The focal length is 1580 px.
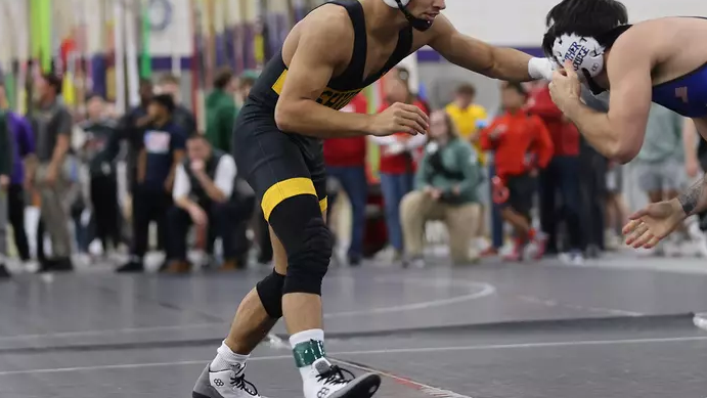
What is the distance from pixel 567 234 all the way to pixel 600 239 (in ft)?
2.40

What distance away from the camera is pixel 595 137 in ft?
16.4

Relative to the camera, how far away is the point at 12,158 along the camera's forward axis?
15841 mm

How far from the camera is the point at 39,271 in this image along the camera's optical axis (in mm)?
16669

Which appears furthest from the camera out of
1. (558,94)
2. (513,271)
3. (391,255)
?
(391,255)

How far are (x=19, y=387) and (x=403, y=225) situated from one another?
30.3 ft

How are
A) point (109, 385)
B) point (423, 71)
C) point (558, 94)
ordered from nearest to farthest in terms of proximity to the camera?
point (558, 94)
point (109, 385)
point (423, 71)

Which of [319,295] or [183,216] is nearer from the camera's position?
[319,295]

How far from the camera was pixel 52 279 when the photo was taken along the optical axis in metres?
15.0

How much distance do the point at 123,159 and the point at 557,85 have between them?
50.6ft

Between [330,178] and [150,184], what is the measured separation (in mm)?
1844

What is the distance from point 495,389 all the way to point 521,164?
978 cm

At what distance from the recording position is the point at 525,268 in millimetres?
14704

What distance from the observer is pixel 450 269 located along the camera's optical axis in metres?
15.1

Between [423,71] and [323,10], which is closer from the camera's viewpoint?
[323,10]

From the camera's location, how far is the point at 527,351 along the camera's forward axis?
781 centimetres

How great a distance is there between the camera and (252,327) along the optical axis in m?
5.85

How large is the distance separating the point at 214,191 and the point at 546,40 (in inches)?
414

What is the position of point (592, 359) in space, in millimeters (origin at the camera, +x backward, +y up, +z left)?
(-7276, -736, -1097)

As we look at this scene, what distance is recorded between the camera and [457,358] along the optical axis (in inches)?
296

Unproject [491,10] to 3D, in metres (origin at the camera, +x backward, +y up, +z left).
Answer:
(-26.25, 3.12, -2.29)

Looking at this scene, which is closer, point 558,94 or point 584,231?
point 558,94

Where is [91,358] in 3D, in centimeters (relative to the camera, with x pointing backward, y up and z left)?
(-807, -81, 133)
